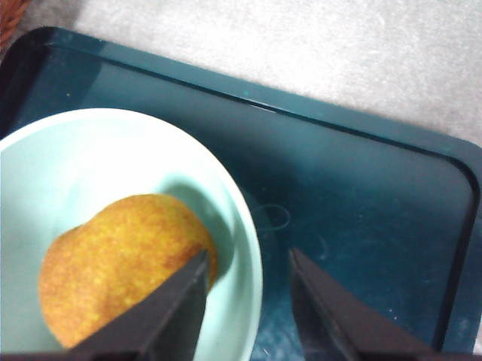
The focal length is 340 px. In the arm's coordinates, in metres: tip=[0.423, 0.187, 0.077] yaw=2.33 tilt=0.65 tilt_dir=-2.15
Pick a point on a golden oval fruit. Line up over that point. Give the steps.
Golden oval fruit: at (114, 263)
Spot straight below the gripper: (249, 260)
Offset right in the picture: about -0.043 m
Offset up in the picture: about -0.002 m
Picture right, in the arm's axes = (cos(yaw), sin(yaw)) = (cos(2.33), sin(2.33)) = (-0.688, 0.725)
Picture up, in the arm's axes = (-sin(yaw), cos(yaw)) = (-0.725, -0.688)
Move = offset right * picture right + offset up * picture up = -0.043 * (-0.688, 0.725) + (-0.002) * (-0.725, -0.688) = (0.031, -0.030) m
New position = tip + move = (0.423, 0.187) + (0.031, -0.030) = (0.454, 0.157) m
Length of the move = sqrt(0.031^2 + (-0.030)^2) = 0.043 m
Already lined up (within 0.02 m)? 0.043 >= 0.02, so no
